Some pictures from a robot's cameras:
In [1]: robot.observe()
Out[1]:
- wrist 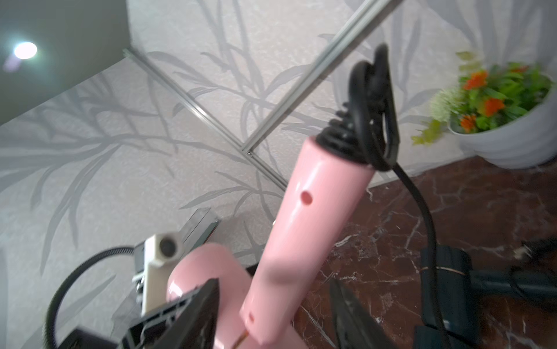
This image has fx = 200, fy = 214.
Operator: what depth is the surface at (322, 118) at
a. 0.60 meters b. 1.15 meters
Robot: a. 0.60 meters
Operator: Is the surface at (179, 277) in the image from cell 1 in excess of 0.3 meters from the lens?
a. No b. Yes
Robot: a. No
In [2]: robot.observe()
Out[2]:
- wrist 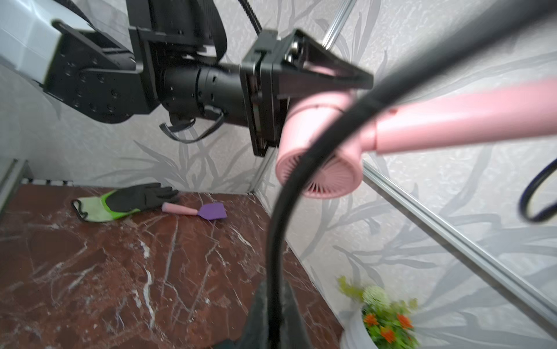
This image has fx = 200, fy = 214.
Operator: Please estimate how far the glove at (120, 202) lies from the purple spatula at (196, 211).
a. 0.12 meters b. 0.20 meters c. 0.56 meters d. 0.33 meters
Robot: b. 0.20 meters
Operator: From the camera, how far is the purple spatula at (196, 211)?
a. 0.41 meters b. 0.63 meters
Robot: b. 0.63 meters
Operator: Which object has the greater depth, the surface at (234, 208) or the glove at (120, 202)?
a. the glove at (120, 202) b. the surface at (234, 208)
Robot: b. the surface at (234, 208)
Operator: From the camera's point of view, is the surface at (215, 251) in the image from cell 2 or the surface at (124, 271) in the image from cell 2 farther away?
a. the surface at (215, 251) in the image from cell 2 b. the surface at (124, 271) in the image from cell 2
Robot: a. the surface at (215, 251) in the image from cell 2
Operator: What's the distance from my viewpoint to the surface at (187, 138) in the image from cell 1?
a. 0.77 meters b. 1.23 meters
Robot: a. 0.77 meters
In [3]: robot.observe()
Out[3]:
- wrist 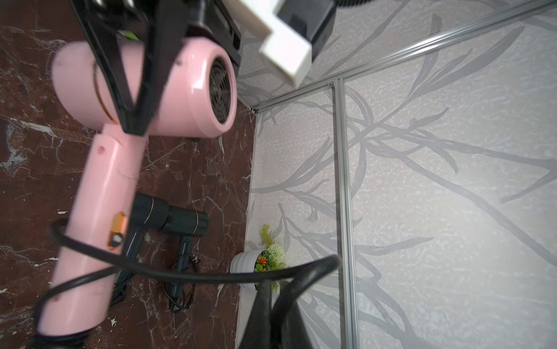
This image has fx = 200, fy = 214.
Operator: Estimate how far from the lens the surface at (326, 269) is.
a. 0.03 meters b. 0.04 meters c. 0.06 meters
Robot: c. 0.06 meters
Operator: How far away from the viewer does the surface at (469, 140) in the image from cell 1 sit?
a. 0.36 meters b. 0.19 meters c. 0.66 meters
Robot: a. 0.36 meters
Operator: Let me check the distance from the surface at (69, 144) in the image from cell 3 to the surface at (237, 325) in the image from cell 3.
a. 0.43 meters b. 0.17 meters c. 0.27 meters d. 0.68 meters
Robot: d. 0.68 meters
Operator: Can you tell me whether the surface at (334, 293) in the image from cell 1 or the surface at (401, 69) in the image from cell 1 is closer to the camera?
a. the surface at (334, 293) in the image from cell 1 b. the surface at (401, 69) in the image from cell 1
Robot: a. the surface at (334, 293) in the image from cell 1
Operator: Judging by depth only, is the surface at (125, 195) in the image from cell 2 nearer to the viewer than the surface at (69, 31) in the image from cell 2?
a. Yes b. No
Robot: b. No
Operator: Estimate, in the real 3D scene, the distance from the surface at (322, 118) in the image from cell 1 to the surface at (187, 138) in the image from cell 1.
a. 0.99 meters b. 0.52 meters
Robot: b. 0.52 meters
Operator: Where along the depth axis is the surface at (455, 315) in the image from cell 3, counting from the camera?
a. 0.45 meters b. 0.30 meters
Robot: a. 0.45 meters
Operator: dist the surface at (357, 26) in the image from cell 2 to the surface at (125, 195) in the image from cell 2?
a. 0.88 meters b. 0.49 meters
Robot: a. 0.88 meters
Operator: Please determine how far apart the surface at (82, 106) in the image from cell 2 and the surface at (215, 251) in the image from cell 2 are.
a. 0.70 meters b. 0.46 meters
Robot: b. 0.46 meters
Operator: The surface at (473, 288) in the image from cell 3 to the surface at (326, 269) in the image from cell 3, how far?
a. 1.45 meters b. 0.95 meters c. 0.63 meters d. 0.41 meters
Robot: c. 0.63 meters
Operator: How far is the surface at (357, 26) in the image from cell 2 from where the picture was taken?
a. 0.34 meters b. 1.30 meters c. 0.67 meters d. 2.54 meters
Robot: c. 0.67 meters
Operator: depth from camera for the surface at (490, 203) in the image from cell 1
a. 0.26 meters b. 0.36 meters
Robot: b. 0.36 meters
